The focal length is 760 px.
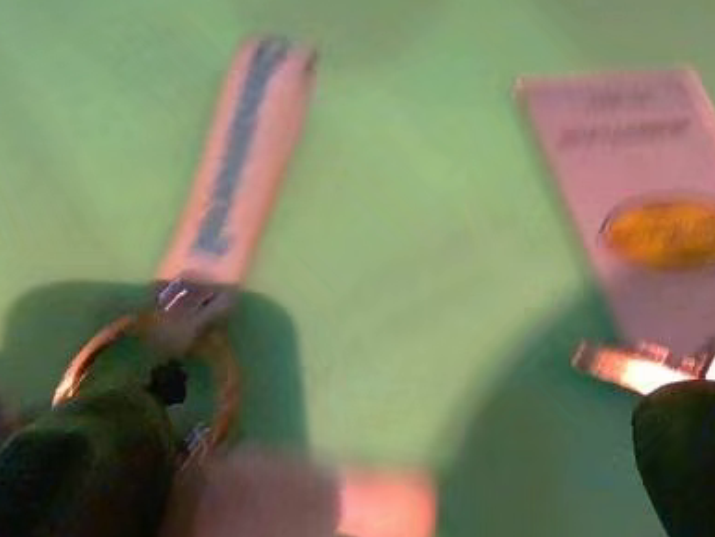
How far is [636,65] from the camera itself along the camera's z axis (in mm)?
215

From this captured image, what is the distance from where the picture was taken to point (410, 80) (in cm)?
19.2

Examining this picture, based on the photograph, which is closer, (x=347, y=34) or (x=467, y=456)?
(x=467, y=456)

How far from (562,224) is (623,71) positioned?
0.061 metres

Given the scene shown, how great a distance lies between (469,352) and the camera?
15.6cm

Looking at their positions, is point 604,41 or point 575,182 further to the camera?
point 604,41

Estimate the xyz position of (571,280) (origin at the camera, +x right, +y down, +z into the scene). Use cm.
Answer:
(4.9, 0.3, 17.1)

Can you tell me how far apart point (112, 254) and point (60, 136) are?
1.24 inches

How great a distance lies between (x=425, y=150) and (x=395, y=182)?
0.013m

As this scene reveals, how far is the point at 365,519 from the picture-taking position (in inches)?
5.15

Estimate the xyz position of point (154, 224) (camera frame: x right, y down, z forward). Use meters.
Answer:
(-0.041, -0.008, 0.154)

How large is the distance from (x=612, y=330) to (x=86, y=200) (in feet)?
0.379

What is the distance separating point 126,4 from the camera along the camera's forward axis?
0.603 ft

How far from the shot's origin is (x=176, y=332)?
0.447 ft

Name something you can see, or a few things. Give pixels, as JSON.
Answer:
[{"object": "key ring", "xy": [147, 347]}]

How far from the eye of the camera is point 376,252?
0.163 m

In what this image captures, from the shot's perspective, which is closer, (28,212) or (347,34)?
(28,212)

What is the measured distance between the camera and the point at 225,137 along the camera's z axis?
0.164 metres
